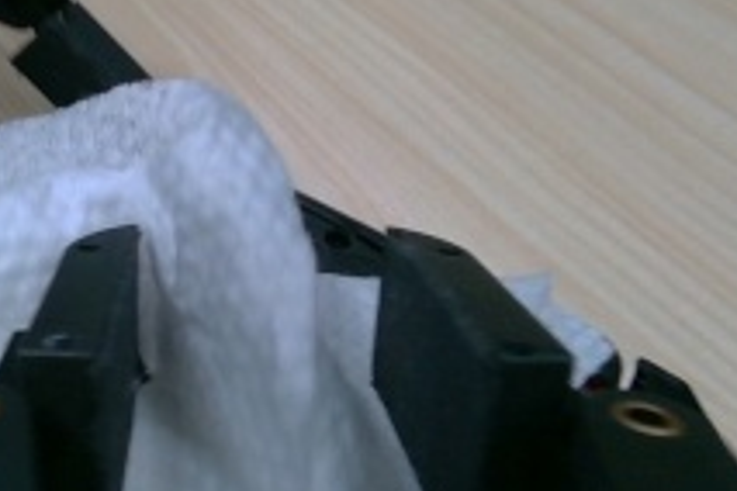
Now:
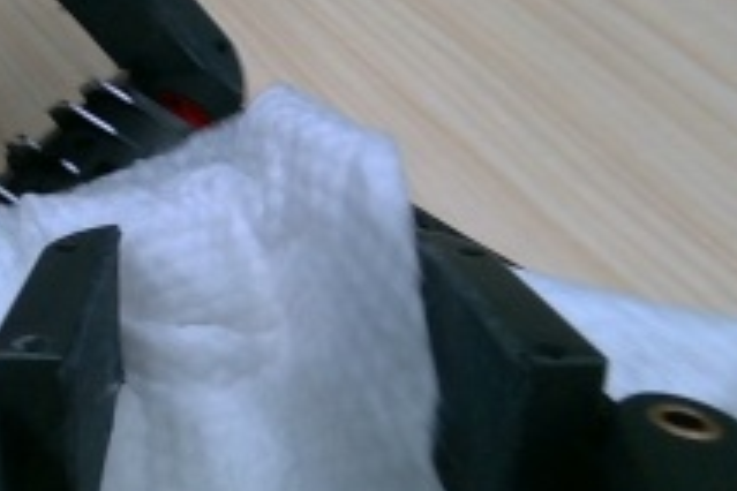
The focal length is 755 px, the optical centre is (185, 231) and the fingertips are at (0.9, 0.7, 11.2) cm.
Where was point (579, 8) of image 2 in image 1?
[532, 10]
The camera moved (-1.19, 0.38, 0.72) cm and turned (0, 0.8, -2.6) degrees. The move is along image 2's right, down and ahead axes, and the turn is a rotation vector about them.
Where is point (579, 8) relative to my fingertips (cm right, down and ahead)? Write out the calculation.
In image 1: (532, 10)
Lens distortion: small
With the camera's turn undone = (532, 10) rotated by (0, -0.8, 2.6) degrees = (529, 27)
Shift in x = 529 − 579 = -50 px
Pixels from centre = 529 − 185 = 344 px
Depth = (focal length × move right − pixels from centre × move ahead) / shift = (755 × (-1.19) − 344 × 0.72) / (-50) = (-898.45 − 247.68) / (-50) = -1146.13 / (-50) = 22.9 cm
Right of the camera = (x − centre x) × depth / focal length = (579 − 185) × 22.9 / 755 = 12.0 cm
Down from the camera = (y − centre y) × depth / focal length = (8 − 231) × 22.9 / 755 = -6.8 cm
Offset = (right, down, depth) − fingertips = (12.0, -6.8, 22.9) − (0.9, 0.7, 11.2) = (11.1, -7.5, 11.7) cm
Between the fingers? no
